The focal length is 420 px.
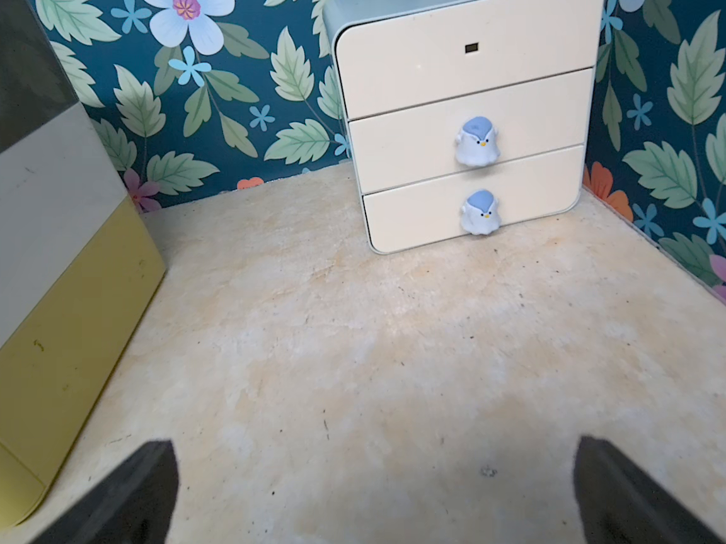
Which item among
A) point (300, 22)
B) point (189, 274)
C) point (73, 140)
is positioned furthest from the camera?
point (300, 22)

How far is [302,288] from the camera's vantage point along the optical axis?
33.7 centimetres

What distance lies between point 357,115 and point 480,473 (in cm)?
20.6

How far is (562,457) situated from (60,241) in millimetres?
317

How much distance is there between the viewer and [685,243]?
1.087 ft

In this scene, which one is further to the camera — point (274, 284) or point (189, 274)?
point (189, 274)

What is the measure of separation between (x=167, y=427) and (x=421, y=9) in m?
0.28

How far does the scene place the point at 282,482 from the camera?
228 millimetres

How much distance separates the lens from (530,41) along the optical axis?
10.39 inches

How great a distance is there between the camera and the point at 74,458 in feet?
0.87

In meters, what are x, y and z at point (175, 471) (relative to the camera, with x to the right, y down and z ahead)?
(-0.044, 0.043, 0.104)

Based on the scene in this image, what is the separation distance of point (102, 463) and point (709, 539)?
284 millimetres

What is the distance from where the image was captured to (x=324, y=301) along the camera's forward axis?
1.049ft

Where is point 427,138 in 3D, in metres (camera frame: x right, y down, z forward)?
(0.046, -0.089, 0.293)

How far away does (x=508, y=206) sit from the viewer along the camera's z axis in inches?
13.29

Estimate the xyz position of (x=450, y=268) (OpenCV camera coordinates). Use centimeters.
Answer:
(6.8, -0.4, 32.5)

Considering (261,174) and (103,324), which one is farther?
(261,174)

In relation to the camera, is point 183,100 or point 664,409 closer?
point 664,409

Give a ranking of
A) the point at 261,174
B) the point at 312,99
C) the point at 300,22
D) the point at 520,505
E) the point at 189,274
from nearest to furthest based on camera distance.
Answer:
the point at 520,505
the point at 189,274
the point at 300,22
the point at 312,99
the point at 261,174

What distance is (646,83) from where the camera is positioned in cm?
32.8

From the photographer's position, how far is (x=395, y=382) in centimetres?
26.0

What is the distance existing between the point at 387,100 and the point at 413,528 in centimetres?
22.5

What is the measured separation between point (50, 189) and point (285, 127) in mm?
264
